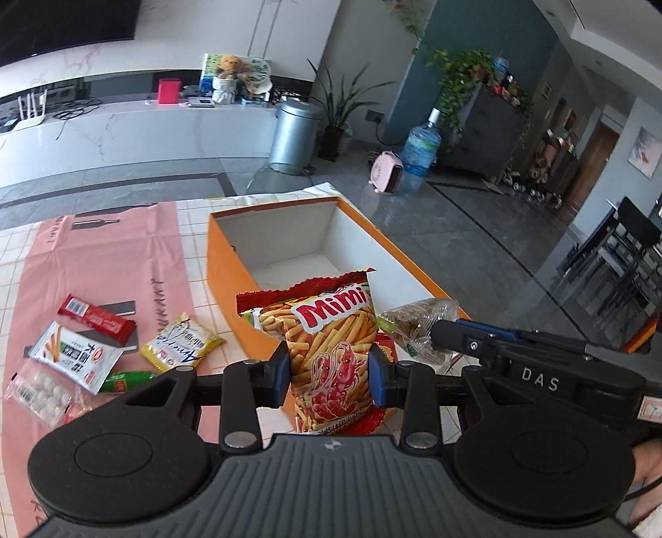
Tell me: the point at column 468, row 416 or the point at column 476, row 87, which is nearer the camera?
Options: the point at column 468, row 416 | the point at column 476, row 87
the point at column 468, row 416

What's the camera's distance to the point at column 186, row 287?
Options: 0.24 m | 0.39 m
0.39 m

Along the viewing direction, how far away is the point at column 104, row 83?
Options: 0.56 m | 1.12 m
1.12 m

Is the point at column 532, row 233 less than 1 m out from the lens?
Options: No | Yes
No

